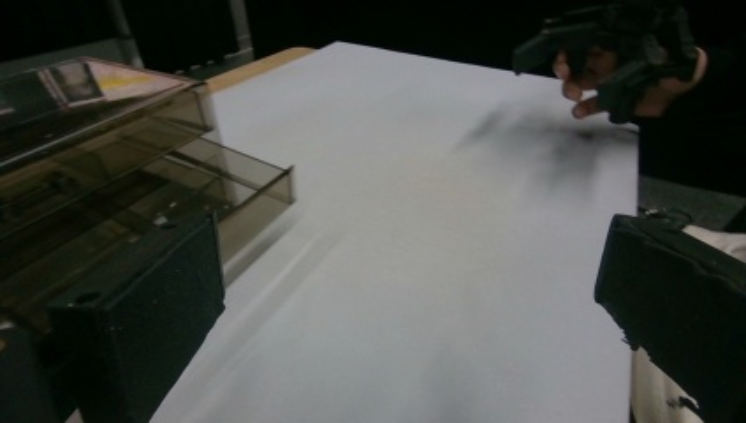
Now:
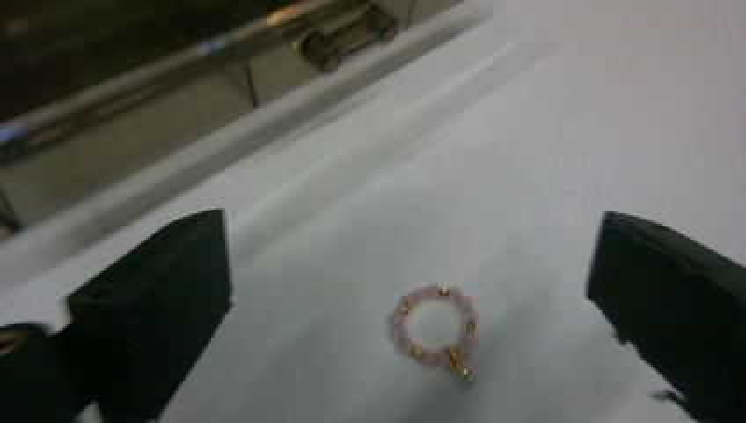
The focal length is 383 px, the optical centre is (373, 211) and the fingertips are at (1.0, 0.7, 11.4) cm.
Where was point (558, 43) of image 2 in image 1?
[344, 233]
